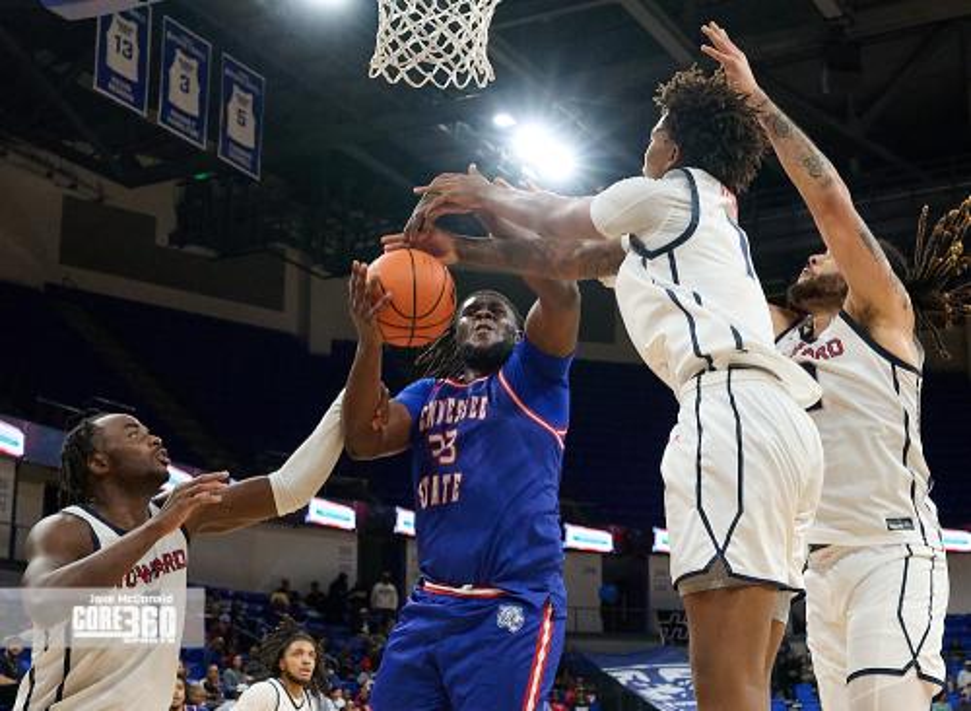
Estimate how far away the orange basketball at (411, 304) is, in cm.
409.8
